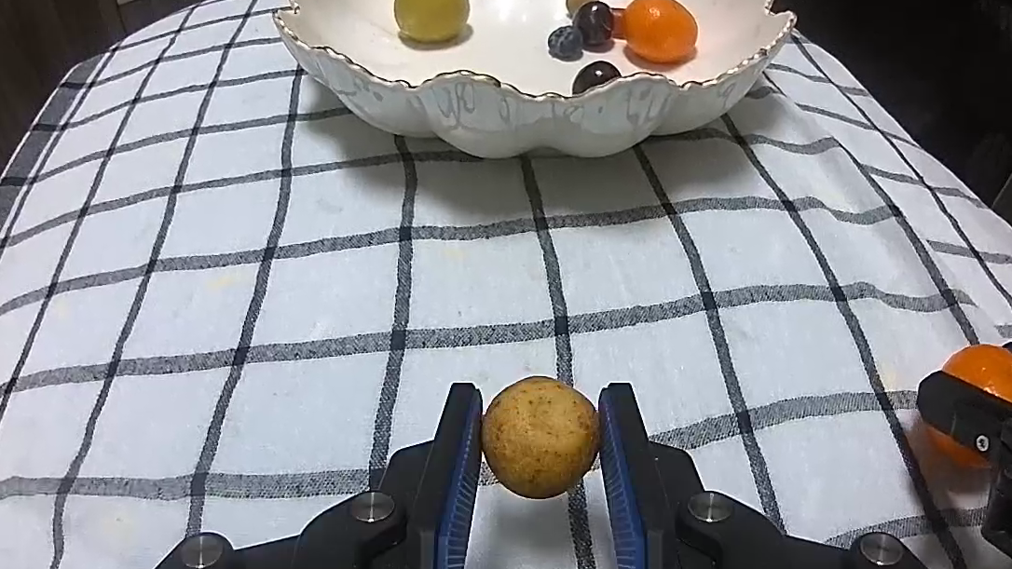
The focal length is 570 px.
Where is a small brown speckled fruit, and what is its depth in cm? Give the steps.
Location: (538, 421)
Endpoints: (497, 394), (580, 477)
Size in pixels = √((580 − 497)² + (477 − 394)²) = 117 px
Actual size ≈ 2.4 cm
Distance = focal length × actual size ÷ size in pixels = 570 × 2.4 ÷ 117 = 11.7 cm
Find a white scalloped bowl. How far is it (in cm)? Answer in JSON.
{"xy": [491, 93], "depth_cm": 20.0}
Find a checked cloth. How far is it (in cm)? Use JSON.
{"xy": [217, 291], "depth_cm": 21.3}
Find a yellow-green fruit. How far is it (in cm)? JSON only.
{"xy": [430, 1], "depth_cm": 31.5}
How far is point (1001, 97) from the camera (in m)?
0.416
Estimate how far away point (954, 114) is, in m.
0.487
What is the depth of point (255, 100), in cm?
30.5
